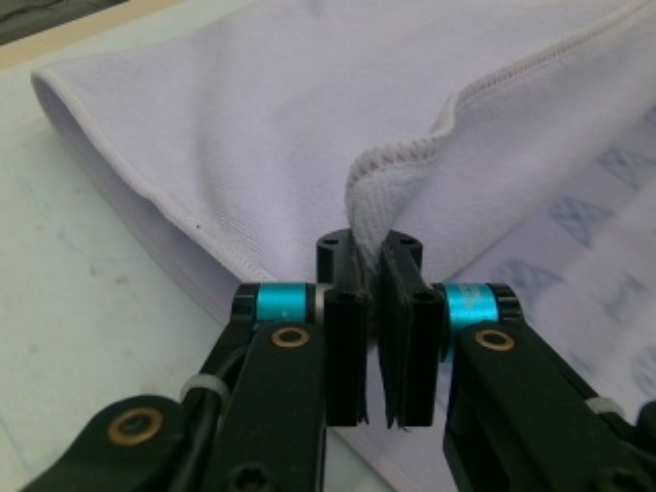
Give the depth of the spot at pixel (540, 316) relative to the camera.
183 mm

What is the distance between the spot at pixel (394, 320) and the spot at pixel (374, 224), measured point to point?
34 mm

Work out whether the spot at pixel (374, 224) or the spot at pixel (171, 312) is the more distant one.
the spot at pixel (171, 312)

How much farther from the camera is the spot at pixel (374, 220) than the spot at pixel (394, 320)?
29 mm

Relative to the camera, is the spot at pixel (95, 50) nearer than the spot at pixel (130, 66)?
no

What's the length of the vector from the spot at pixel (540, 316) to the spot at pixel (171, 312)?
152 mm

